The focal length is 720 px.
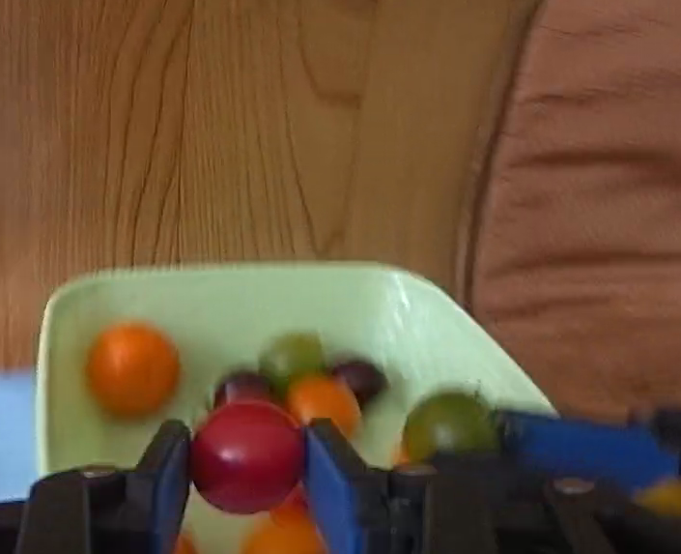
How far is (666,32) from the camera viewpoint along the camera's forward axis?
0.372 meters

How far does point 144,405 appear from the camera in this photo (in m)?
0.275

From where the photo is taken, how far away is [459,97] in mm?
369

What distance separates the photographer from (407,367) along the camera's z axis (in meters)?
0.320

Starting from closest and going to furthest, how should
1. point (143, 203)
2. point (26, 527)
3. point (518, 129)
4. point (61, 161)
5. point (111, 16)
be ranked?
point (26, 527) < point (111, 16) < point (61, 161) < point (143, 203) < point (518, 129)

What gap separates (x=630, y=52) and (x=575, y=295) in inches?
5.74

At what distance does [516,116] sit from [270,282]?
162 mm

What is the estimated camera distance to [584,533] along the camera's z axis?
3.40 inches

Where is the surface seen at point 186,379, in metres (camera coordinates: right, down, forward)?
(-0.066, 0.045, 0.307)

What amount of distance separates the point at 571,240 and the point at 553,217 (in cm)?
2.2

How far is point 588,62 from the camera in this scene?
0.365 m

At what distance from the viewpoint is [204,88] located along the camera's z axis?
318mm

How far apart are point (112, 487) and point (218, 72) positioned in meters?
0.245

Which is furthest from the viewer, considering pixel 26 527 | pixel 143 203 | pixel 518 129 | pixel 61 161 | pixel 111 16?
pixel 518 129

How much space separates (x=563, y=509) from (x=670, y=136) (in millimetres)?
376

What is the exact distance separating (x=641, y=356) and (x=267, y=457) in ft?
0.965

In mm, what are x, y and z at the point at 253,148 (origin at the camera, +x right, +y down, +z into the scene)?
(-42, -63, 345)

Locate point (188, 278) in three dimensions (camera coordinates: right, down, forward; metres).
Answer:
(-0.065, 0.001, 0.304)

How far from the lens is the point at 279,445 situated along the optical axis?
148 mm

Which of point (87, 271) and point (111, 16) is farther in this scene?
point (87, 271)

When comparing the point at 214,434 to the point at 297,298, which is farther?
the point at 297,298

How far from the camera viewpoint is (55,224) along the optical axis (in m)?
0.326
